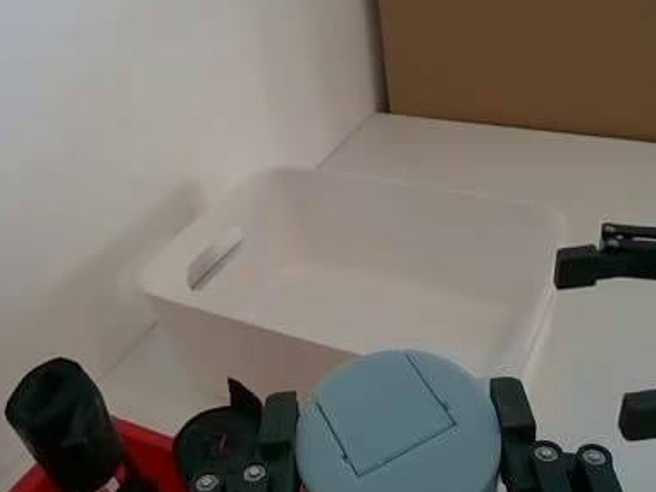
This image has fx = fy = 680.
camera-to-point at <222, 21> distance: 66.3 centimeters
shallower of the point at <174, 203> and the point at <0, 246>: The point at <0, 246>
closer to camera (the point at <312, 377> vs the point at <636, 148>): The point at <312, 377>
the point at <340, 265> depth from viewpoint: 67.0 centimeters
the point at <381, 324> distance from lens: 61.3 centimeters
